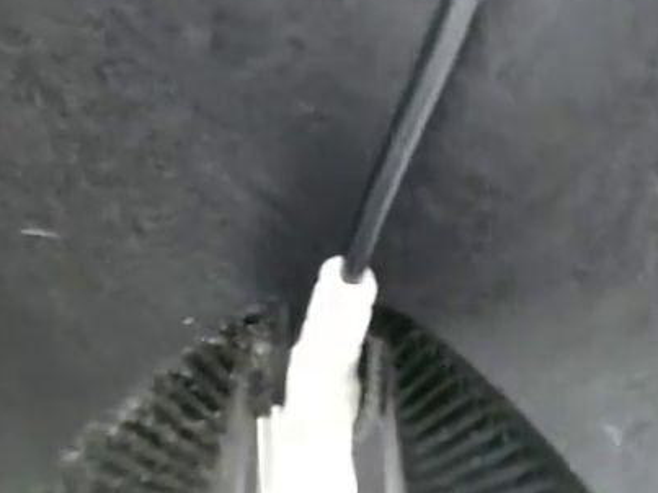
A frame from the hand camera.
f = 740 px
What distance is the white plug near (312, 408) from the camera at (cm)?
approx. 11.8 cm
Tell me how far into the scene point (598, 461) sits, measured from the camera. Answer in cm.
approx. 15.9 cm
Estimate depth: point (239, 234). Answer in cm.
approx. 11.2 cm
How far back from the lens is point (503, 59) (cm)?
approx. 9.3 cm
how far is point (503, 59) from point (459, 325) in real life
Answer in cm.
approx. 5.1 cm
depth from camera for point (459, 325)
Answer in cm.
approx. 12.8 cm
